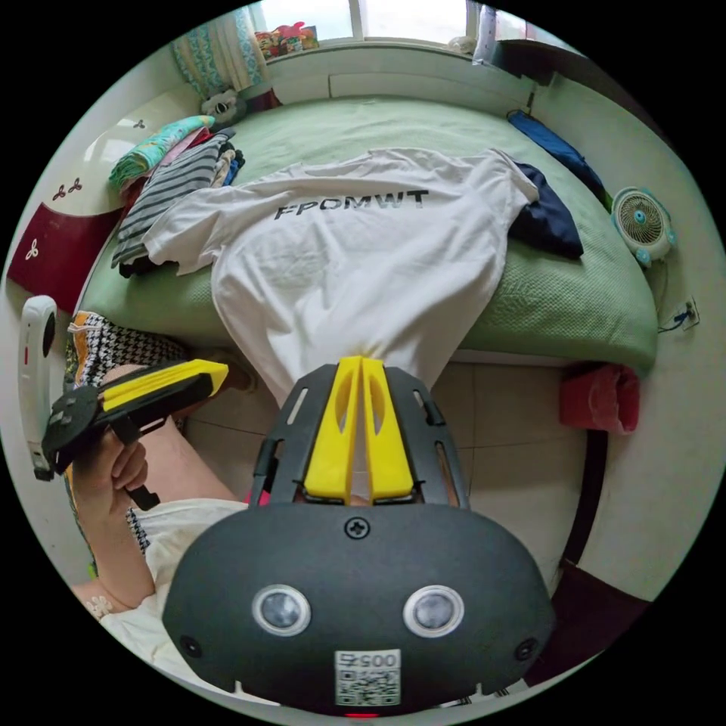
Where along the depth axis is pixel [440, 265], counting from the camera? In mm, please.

The depth is 254 millimeters.

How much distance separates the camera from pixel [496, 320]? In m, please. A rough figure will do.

It's about 0.29 meters away.

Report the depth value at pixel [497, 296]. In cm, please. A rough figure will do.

Roughly 27 centimeters.

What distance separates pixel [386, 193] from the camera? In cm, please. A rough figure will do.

Somewhere near 31 centimeters.

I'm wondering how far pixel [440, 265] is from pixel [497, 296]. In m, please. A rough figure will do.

Roughly 0.10 meters.

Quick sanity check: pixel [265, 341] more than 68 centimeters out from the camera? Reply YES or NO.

NO.

